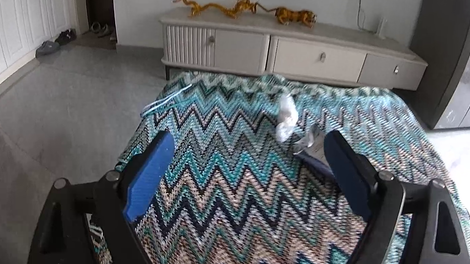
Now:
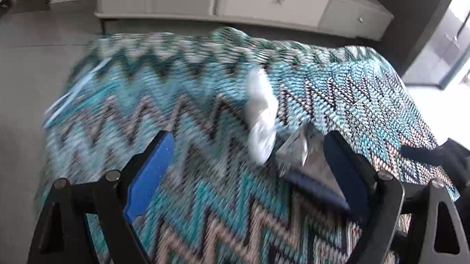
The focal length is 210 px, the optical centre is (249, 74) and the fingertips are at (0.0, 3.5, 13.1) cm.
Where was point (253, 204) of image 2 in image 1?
[274, 168]
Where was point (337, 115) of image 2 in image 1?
[344, 129]
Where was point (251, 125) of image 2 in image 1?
[278, 124]
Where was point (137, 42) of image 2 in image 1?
[210, 77]
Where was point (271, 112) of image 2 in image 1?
[292, 119]
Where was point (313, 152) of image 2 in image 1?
[318, 143]
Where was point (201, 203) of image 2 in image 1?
[242, 163]
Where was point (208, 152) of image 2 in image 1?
[252, 138]
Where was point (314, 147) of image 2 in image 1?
[318, 140]
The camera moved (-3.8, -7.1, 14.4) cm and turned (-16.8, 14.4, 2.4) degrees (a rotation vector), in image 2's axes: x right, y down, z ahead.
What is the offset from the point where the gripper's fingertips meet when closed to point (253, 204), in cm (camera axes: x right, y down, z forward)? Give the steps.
Same point in image 1: (274, 168)
Lens distortion: too large to triangulate
Estimated depth ≈ 16.7 cm
Right of the camera ≈ 0.3 cm
Down from the camera ≈ 12.1 cm
Offset = (right, down, depth) - fingertips = (0.3, 12.1, 16.7) - (0.0, 3.5, 13.1) = (0.3, 8.6, 3.6) cm
Would closing now pinch that exact spot? no
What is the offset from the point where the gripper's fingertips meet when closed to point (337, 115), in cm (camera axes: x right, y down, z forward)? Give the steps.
Same point in image 1: (344, 129)
Lens distortion: too large to triangulate
Estimated depth ≈ 27.3 cm
Right of the camera ≈ 12.5 cm
Down from the camera ≈ 5.8 cm
Offset = (right, down, depth) - fingertips = (12.5, 5.8, 27.3) - (0.0, 3.5, 13.1) = (12.5, 2.3, 14.2) cm
Would closing now pinch that exact spot? no
